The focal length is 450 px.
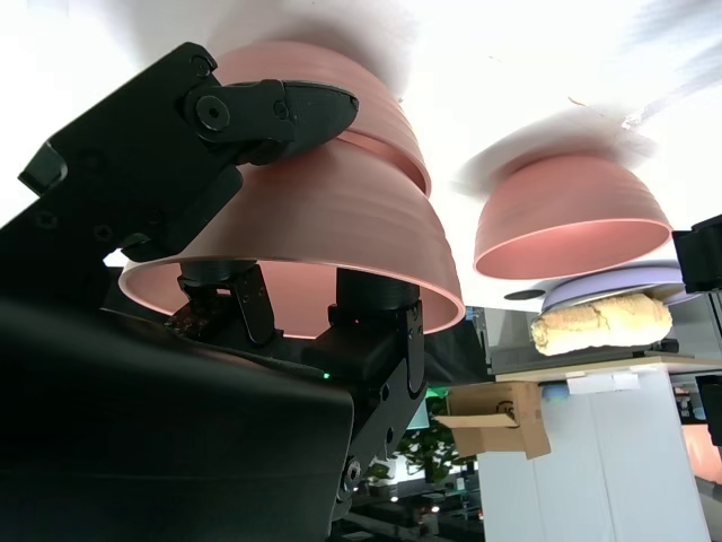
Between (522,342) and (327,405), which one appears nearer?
(327,405)

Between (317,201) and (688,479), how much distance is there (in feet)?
6.259

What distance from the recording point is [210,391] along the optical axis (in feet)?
0.227

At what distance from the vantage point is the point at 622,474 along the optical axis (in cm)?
163.4

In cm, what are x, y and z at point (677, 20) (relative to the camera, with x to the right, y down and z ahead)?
(13.3, -10.8, 18.6)

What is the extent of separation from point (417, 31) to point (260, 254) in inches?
4.97

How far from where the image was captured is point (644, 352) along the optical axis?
1.389 m

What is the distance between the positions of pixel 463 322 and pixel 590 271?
69.0 cm

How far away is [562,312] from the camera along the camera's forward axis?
0.577m

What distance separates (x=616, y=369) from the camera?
4.828ft

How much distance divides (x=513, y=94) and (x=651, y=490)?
1.851 metres

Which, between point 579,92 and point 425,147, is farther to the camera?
point 425,147

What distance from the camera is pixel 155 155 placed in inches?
3.27

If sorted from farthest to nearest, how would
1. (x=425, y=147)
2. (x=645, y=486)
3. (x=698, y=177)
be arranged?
(x=645, y=486) > (x=698, y=177) > (x=425, y=147)

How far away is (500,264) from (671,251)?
0.853ft

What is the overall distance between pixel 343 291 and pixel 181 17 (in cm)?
12.7

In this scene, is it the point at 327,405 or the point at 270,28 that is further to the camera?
the point at 270,28

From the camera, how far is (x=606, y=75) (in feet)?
0.713

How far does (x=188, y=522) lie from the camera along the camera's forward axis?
2.62 inches

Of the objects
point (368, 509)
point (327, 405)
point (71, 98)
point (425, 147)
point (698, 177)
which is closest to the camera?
point (327, 405)

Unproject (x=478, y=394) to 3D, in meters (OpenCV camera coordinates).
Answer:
(0.473, 0.494, 1.834)

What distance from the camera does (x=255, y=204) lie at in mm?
127

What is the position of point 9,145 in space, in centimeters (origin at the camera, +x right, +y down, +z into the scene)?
(-19.6, -7.2, 24.2)
